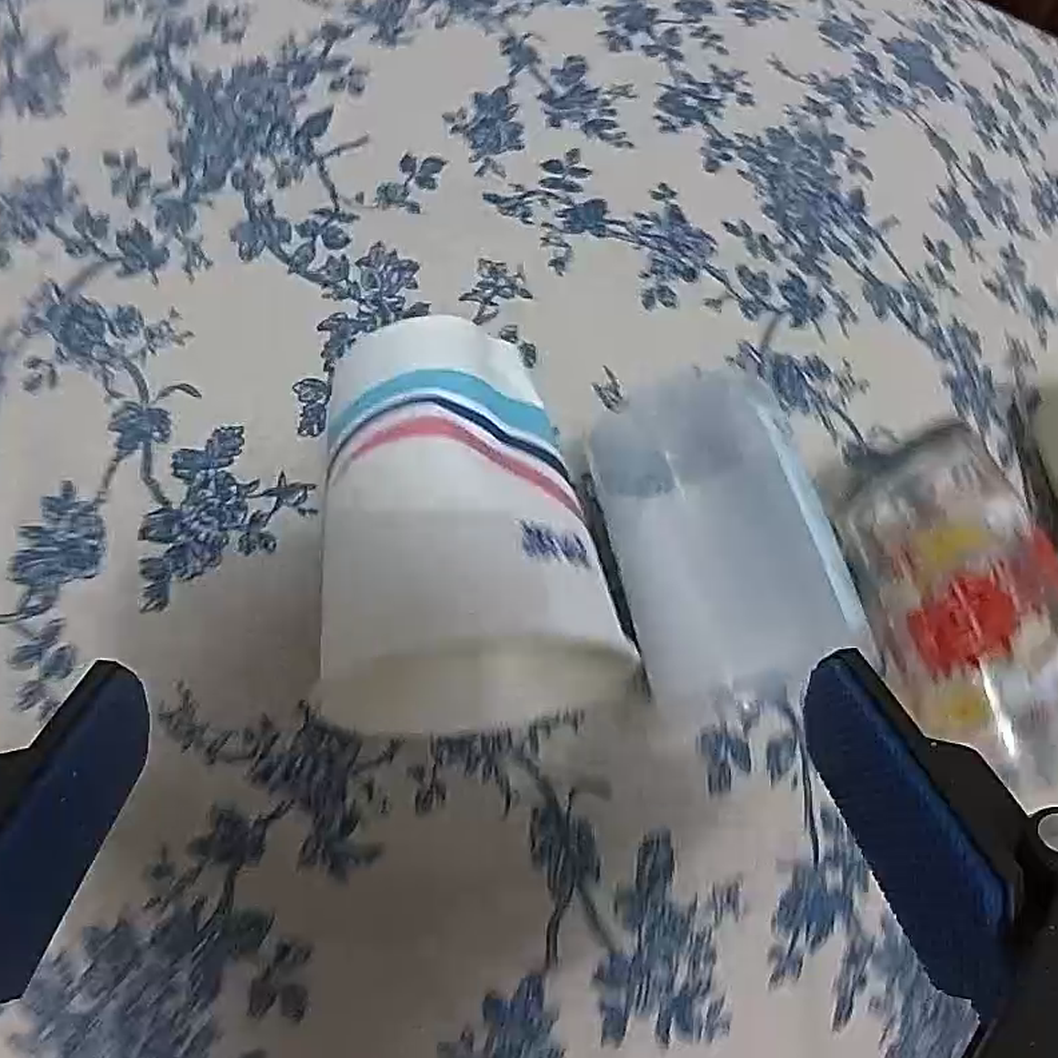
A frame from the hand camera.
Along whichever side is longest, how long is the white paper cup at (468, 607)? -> About 9.9 centimetres.
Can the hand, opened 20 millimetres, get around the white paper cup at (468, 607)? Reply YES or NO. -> NO.
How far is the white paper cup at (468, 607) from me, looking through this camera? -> About 15.0 centimetres.
